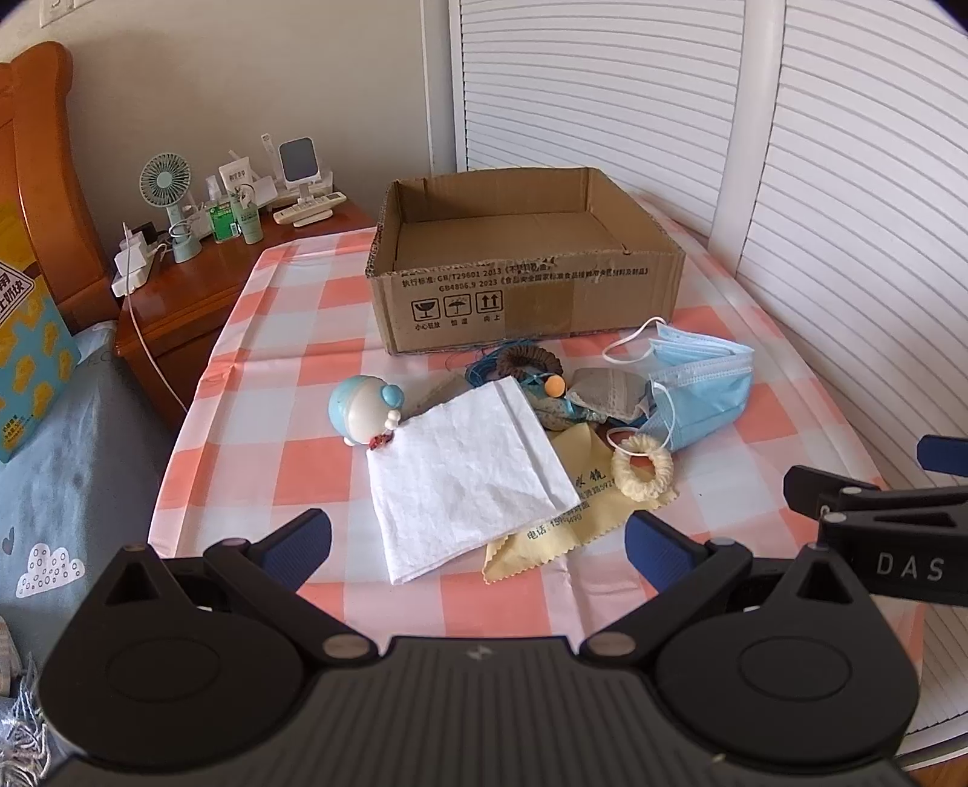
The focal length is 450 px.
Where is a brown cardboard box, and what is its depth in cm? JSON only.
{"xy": [529, 277], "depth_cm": 32.7}
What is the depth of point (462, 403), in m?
0.283
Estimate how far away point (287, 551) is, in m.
0.107
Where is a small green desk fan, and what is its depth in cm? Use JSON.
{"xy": [166, 176], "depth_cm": 58.0}
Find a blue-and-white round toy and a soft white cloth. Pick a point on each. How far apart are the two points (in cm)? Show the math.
Blue-and-white round toy: pixel (364, 405), depth ≈ 27.9 cm
Soft white cloth: pixel (465, 474), depth ≈ 25.6 cm
Offset across the image ≈ 7.6 cm
Depth offset = 27.9 - 25.6 = 2.3 cm
Total distance = sqrt(offset across the image^2 + depth offset^2) = sqrt(7.6^2 + 2.3^2) = 7.9 cm
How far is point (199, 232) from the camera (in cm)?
71.5
